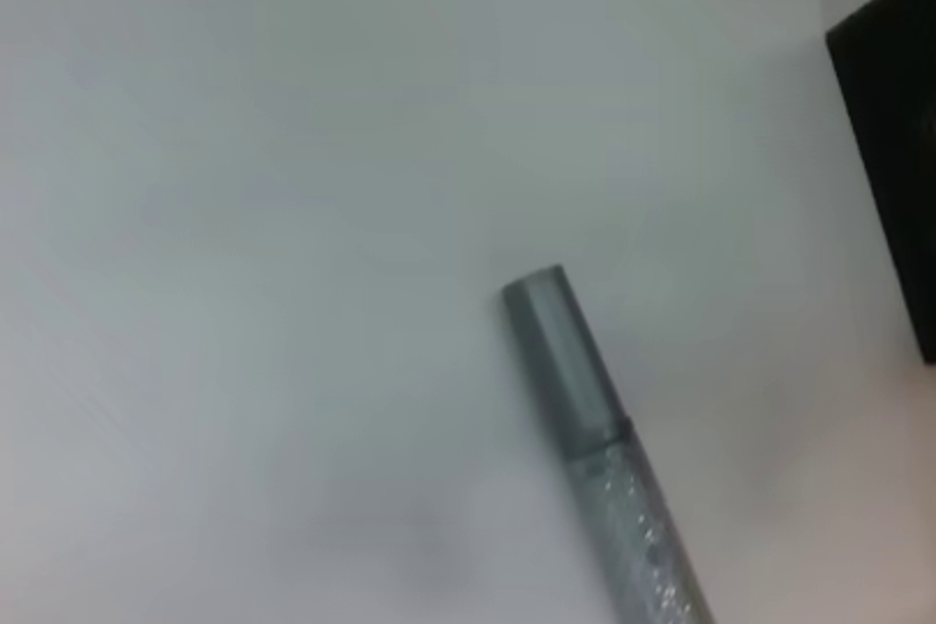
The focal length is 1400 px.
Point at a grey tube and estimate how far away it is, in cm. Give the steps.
Position in the image: (611, 481)
Edge pixels: (581, 522), (660, 490)
Size in the image = sqrt((660 - 581)^2 + (522 - 490)^2) = 85 px
Real size: about 1.5 cm
Depth = focal length * real size / size in the image = 1400 * 1.5 / 85 = 24.7 cm
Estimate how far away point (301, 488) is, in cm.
24.2
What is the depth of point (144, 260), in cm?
24.6
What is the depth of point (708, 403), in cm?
26.5
